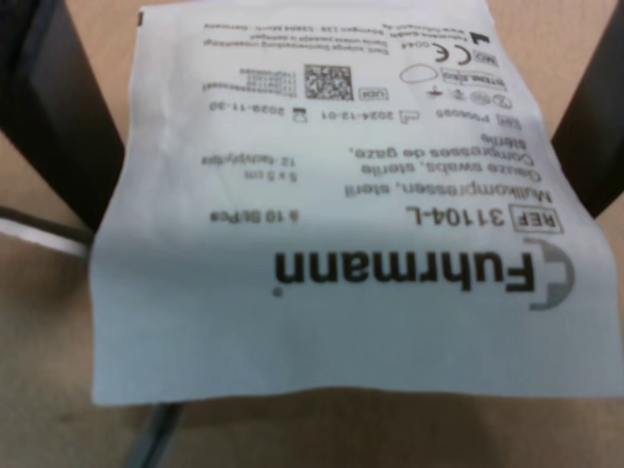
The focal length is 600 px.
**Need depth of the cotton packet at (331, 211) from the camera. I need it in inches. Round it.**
3 inches

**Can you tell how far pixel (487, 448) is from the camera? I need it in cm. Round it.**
9 centimetres

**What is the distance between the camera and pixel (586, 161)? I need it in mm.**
100 millimetres

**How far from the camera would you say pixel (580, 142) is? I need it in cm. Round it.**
10 centimetres

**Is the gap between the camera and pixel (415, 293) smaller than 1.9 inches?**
no

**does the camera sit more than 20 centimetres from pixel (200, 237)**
no

